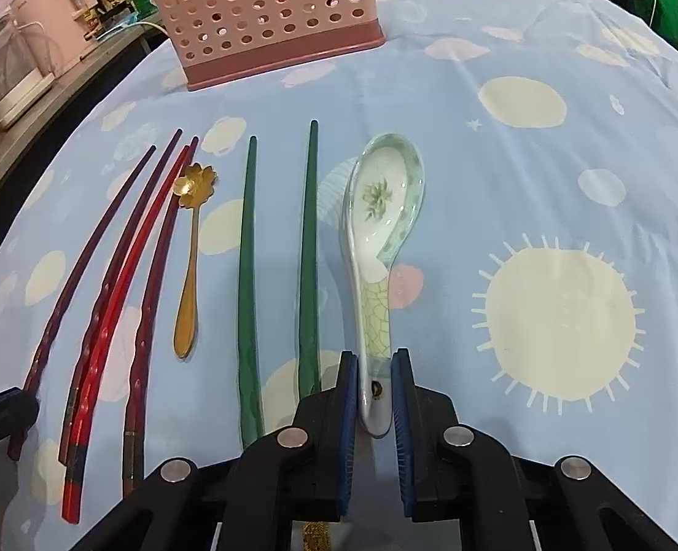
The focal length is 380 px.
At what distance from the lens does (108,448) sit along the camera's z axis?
0.437 ft

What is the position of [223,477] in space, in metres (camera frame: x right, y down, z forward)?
(-0.025, 0.041, 0.068)

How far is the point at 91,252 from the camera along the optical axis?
0.691 feet

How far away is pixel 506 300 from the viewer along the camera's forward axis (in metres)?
0.129

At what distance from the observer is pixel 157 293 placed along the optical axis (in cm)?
17.3

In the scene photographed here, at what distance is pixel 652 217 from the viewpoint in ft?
0.421

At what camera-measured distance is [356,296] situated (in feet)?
0.450

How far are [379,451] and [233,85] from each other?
0.297 m

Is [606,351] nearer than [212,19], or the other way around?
[606,351]

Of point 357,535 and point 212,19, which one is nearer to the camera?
point 357,535

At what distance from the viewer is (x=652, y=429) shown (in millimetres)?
88

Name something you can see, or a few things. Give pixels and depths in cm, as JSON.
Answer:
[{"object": "white ceramic spoon", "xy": [383, 218], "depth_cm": 15.7}, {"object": "pink perforated utensil holder", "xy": [257, 10], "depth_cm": 24.9}]

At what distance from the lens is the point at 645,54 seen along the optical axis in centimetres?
20.9

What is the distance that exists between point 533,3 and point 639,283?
37.0 cm

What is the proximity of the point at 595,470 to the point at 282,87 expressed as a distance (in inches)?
11.28

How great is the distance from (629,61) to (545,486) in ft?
1.058

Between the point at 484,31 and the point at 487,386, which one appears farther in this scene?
the point at 484,31

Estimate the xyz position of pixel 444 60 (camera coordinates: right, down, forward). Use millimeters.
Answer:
(72, -153, 232)
